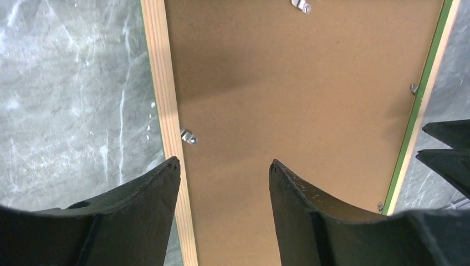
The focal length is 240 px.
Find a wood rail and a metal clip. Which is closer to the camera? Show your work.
Wood rail: pixel (166, 83), depth ≈ 18.5 cm
Metal clip: pixel (188, 136), depth ≈ 21.0 cm
Compare the depths: 18.5 < 21.0
Closer: wood rail
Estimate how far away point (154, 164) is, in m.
0.220
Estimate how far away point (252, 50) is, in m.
0.203
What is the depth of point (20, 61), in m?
0.156
